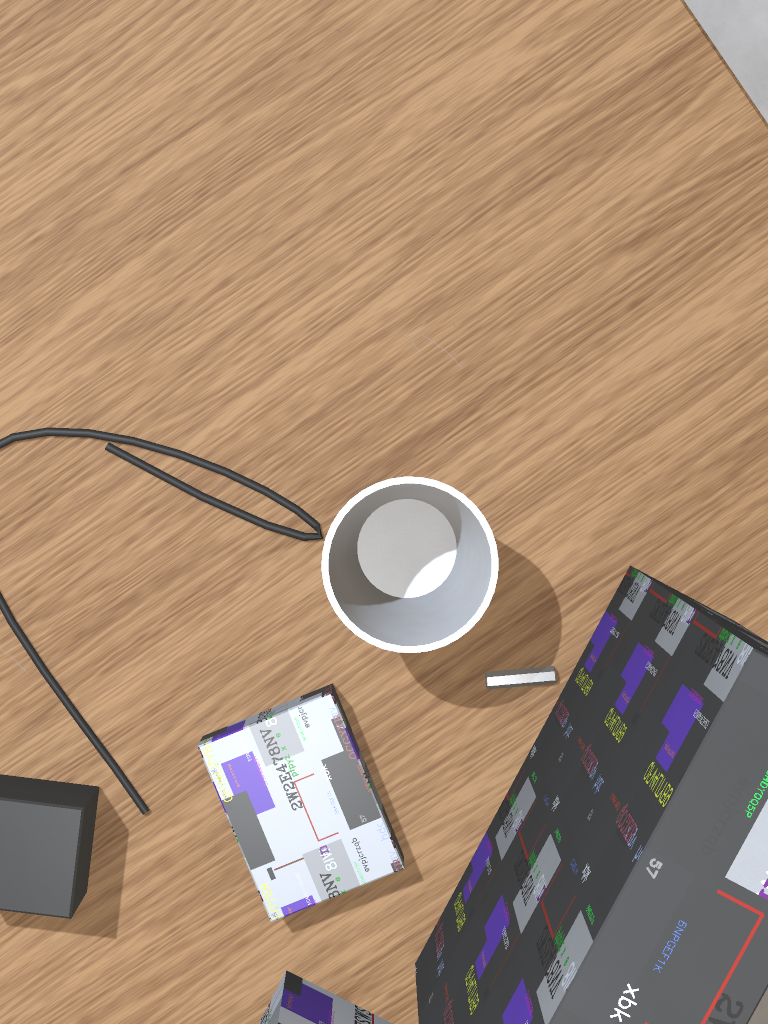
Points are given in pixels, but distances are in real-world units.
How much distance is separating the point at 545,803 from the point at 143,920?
0.230 meters

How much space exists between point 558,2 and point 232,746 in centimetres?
38.3

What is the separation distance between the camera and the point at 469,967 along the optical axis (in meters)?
0.830

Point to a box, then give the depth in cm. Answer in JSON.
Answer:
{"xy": [301, 802], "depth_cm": 93.6}

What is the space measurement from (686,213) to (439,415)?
5.97 inches

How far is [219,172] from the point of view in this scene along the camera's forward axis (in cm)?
94.8

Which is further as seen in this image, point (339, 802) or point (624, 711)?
point (339, 802)

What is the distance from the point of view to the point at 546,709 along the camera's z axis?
96.3cm

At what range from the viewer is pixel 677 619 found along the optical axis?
0.784m

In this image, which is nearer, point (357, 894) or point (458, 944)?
point (458, 944)

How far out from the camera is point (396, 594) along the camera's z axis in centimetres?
95.6

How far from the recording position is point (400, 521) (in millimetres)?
954

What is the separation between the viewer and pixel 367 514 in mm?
939

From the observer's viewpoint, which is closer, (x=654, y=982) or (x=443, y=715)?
(x=654, y=982)

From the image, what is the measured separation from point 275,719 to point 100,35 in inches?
13.12

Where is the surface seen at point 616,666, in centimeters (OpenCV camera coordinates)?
(10.0, 6.6, 85.8)

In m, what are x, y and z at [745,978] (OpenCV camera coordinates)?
(0.118, 0.152, 0.649)

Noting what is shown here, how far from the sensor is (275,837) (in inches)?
36.88
